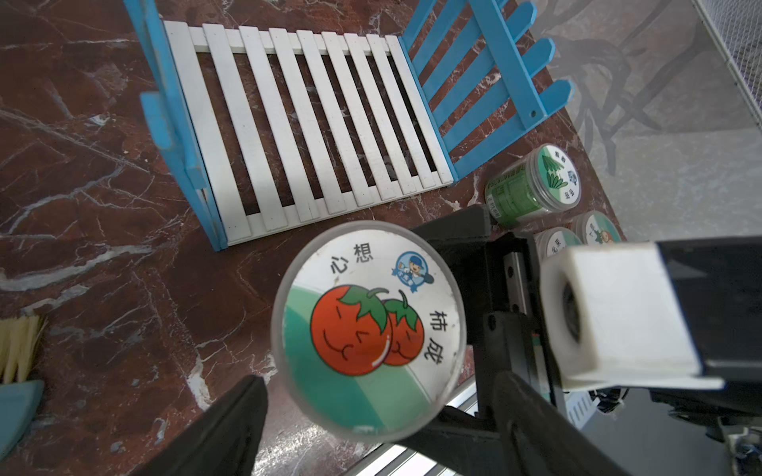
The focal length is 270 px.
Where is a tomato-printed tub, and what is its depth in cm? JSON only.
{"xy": [369, 318], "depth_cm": 11.1}
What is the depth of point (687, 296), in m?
0.061
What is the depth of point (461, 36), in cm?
29.5
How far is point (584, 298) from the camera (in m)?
0.069
